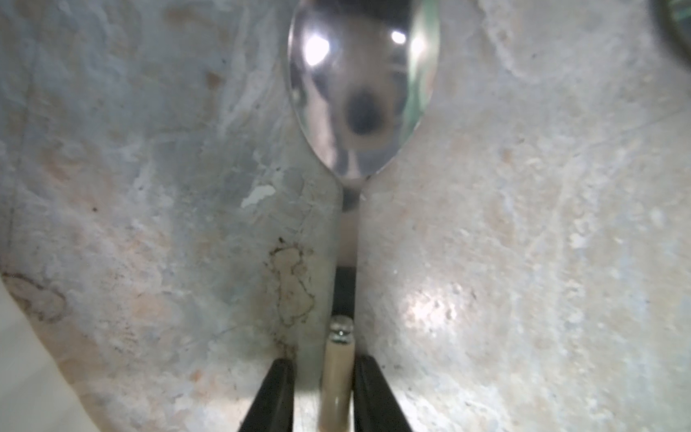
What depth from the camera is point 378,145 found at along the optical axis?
0.263 ft

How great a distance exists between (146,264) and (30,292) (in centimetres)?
4.3

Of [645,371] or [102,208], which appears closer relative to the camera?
[102,208]

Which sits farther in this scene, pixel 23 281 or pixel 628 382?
pixel 628 382

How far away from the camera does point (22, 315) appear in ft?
0.277

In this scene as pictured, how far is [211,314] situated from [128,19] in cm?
8.7

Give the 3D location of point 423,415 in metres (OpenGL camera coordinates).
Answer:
(0.028, -0.069, -0.104)

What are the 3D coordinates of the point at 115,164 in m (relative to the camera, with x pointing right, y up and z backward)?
(-0.071, 0.015, -0.079)

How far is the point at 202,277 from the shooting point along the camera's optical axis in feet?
0.288

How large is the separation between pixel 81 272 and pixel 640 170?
178 mm

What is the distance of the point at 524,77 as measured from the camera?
0.081 meters

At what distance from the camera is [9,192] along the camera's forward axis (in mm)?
78

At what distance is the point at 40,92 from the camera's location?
0.074 meters

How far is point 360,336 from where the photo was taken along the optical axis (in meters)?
0.095

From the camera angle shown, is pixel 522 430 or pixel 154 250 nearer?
pixel 154 250

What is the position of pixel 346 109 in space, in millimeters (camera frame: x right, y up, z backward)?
(0, 28, -78)

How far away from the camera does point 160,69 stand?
0.075 m

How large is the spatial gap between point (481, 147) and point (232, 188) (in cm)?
7.6

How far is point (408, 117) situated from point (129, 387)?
13.0 cm

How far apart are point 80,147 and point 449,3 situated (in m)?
0.114

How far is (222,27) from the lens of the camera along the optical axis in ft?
0.243
